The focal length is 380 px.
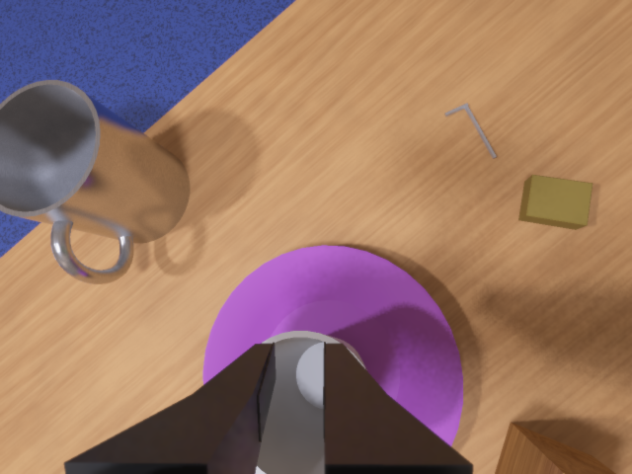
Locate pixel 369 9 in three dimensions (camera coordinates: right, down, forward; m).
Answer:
(0.044, -0.187, 0.312)

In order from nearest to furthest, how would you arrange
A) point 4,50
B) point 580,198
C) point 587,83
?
point 580,198, point 587,83, point 4,50

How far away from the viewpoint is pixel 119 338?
0.996 ft

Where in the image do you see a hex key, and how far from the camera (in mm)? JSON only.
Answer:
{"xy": [475, 124], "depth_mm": 278}

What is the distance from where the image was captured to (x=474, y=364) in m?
0.254

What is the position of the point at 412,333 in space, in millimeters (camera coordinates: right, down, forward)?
(64, 64, 254)

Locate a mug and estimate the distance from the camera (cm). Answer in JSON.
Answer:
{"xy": [111, 188], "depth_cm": 23.1}

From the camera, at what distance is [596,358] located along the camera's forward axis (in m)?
0.242

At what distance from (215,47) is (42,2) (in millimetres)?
202

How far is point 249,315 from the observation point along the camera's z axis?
0.897ft

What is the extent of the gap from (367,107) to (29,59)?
1.102 ft

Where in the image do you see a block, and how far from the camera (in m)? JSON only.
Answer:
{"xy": [556, 201], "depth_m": 0.246}

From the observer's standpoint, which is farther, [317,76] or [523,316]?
[317,76]

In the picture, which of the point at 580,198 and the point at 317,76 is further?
the point at 317,76

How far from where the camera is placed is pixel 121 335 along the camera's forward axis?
0.996ft

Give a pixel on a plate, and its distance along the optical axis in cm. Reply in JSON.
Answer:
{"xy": [354, 315], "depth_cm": 27.0}

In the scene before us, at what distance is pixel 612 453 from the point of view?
23.2cm

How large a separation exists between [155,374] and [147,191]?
0.466ft

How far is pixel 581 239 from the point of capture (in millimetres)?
255

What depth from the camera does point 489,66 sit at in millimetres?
286
